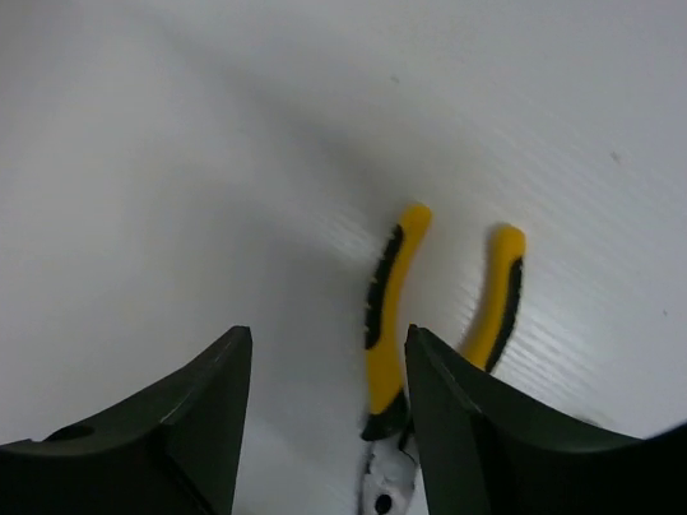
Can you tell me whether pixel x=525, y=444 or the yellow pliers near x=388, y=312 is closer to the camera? Pixel x=525, y=444 is closer to the camera.
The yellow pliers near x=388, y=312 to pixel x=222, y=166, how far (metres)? ~0.090 m
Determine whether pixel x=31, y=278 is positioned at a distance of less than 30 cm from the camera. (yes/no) Yes
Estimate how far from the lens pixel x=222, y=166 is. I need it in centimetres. 20.7 cm.
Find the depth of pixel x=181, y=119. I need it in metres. 0.207 m from the camera.
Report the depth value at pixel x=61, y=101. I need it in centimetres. Approximately 21.2 cm.
